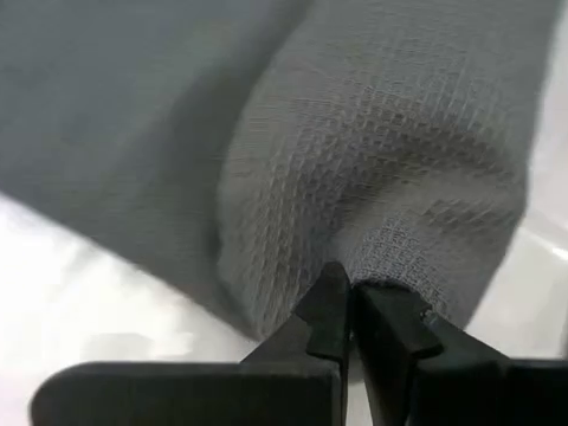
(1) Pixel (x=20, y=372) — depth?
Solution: Roughly 0.127 meters
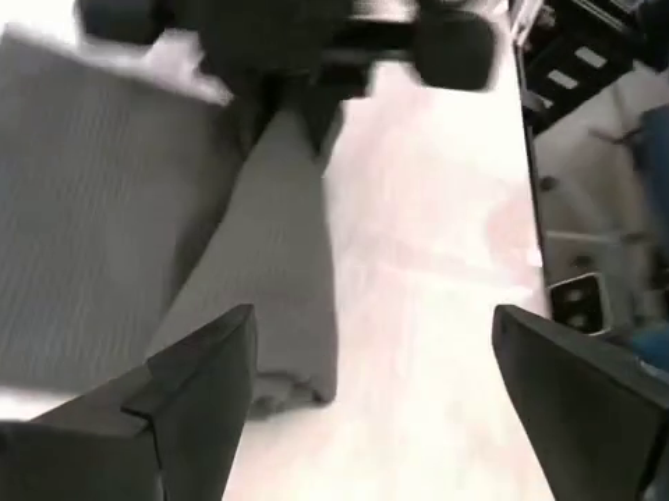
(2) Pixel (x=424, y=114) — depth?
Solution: Roughly 0.374 meters
